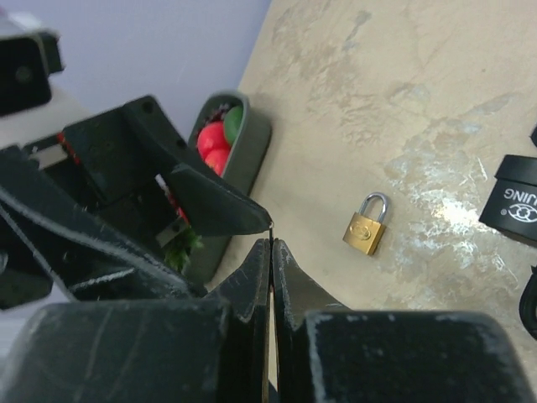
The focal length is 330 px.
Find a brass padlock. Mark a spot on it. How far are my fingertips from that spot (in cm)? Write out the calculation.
Where the fingertips would meet: pixel (272, 246), depth: about 14.9 cm
Brass padlock: pixel (364, 232), depth: about 30.9 cm
Ahead = object depth - fingertip depth = 30.9 - 14.9 = 16.0 cm
Right of the fingertips: about 8.5 cm
Down from the fingertips: about 0.7 cm
Straight-line distance = sqrt(ahead^2 + right^2 + down^2) = sqrt(16.0^2 + 8.5^2 + 0.7^2) = 18.1 cm
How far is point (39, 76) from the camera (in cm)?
18.5
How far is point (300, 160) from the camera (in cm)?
44.9
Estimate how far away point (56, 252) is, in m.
0.166
